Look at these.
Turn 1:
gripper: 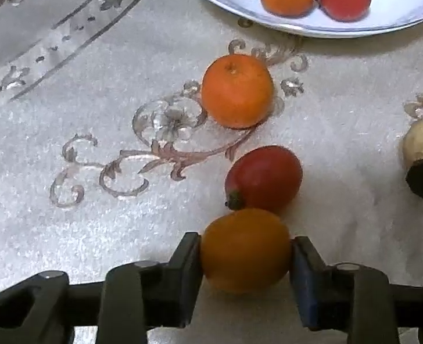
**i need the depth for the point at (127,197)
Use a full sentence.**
From where the picture was taken, the point at (127,197) is about 19.6 centimeters away.

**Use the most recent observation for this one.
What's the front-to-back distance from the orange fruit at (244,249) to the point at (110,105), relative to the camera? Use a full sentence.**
Compared with the orange fruit at (244,249), the point at (110,105) is farther from the lens by 8.3 centimeters.

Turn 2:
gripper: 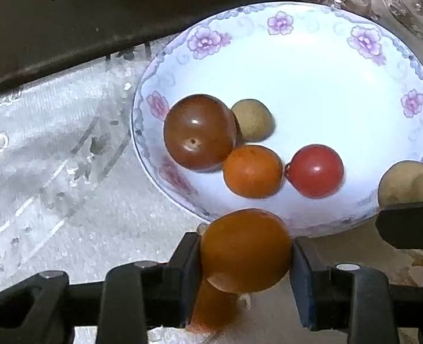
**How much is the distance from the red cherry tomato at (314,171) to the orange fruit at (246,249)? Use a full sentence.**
The direct distance between the red cherry tomato at (314,171) and the orange fruit at (246,249) works out to 9.2 centimeters.

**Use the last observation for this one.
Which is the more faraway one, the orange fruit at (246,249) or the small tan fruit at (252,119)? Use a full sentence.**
Checking the orange fruit at (246,249) against the small tan fruit at (252,119), the farther from the camera turns out to be the small tan fruit.

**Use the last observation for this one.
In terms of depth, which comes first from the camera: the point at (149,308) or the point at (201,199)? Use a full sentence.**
Between the point at (149,308) and the point at (201,199), the one more in the foreground is the point at (149,308).

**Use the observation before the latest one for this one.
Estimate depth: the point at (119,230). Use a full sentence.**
By my estimate, the point at (119,230) is 18.9 centimeters from the camera.

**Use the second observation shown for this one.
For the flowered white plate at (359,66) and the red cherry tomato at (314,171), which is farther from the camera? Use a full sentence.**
Between the flowered white plate at (359,66) and the red cherry tomato at (314,171), the one lying at greater depth is the flowered white plate.

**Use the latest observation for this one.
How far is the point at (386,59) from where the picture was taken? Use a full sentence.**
Measured from the camera, the point at (386,59) is 26.2 centimeters away.

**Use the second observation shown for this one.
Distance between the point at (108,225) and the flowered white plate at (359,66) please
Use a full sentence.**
The straight-line distance between the point at (108,225) and the flowered white plate at (359,66) is 19.3 centimeters.

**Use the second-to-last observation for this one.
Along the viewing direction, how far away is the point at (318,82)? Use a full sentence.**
The point at (318,82) is at a depth of 22.3 centimeters.

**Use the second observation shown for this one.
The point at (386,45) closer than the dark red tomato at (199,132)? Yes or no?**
No.

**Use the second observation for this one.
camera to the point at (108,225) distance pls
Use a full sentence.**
The estimated depth of the point at (108,225) from the camera is 24.8 centimeters.

